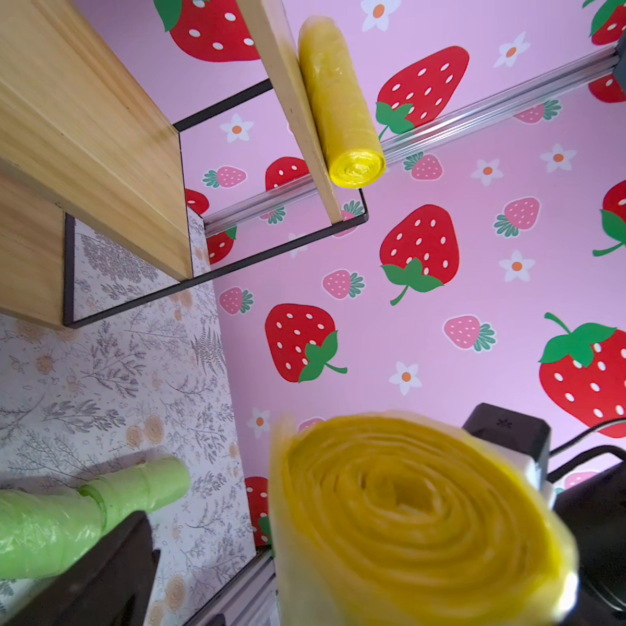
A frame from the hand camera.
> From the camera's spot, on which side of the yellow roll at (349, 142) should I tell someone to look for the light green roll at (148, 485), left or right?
left
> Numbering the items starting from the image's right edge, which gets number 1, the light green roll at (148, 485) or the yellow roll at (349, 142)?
the yellow roll
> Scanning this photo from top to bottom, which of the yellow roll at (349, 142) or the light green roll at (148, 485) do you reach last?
the light green roll
